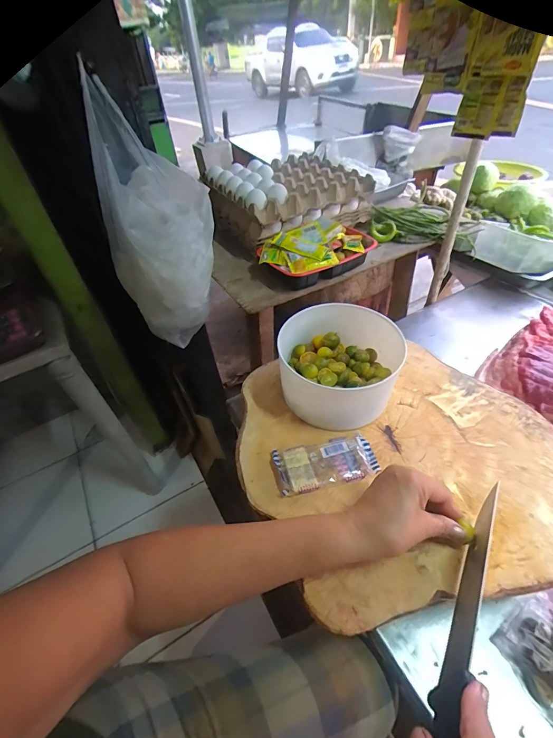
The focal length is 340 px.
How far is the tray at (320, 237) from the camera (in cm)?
65.7
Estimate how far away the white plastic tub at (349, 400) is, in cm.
49.2
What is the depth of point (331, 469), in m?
0.42
